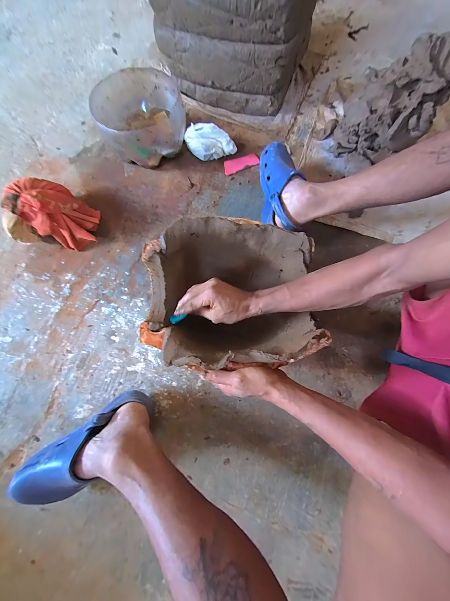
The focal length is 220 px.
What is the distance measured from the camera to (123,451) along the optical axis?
362 millimetres

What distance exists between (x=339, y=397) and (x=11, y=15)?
1886 mm

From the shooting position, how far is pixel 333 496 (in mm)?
440

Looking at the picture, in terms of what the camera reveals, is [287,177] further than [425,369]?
Yes

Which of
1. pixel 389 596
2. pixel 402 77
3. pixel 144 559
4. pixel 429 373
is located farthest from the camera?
pixel 402 77

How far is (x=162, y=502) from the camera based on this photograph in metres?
0.323

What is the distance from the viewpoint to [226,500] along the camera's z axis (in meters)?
0.442

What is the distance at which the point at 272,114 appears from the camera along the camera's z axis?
69.8 centimetres

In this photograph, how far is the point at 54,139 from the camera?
0.712 metres

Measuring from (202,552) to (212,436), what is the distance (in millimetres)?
198

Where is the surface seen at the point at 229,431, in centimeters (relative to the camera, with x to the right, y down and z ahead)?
(0.9, 28.7, 47.6)

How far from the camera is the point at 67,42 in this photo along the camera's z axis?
32.92 inches

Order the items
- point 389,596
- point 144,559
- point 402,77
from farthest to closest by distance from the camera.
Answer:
point 402,77 > point 144,559 > point 389,596

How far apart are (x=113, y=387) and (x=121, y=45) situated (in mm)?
1223

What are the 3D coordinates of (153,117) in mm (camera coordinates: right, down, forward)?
(-225, -572, 678)

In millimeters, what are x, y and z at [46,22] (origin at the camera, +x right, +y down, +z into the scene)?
(-715, -1112, 870)

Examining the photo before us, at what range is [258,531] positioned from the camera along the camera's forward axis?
0.423 metres

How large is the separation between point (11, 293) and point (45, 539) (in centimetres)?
54.8

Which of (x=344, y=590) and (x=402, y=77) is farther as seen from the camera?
(x=402, y=77)

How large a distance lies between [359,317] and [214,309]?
36.8cm

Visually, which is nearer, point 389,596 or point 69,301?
point 389,596

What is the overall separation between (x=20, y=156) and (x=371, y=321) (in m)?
1.126

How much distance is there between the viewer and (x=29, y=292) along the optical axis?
56.7 centimetres
